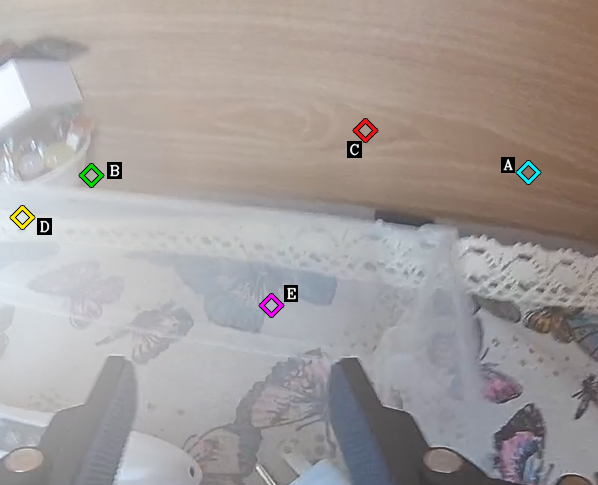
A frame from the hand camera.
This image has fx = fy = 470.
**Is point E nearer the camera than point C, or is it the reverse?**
It looks like point E is nearer.

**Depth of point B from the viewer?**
Estimated at 344 mm.

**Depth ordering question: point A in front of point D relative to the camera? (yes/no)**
No

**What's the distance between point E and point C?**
Roughly 140 mm.

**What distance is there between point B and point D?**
approx 106 mm

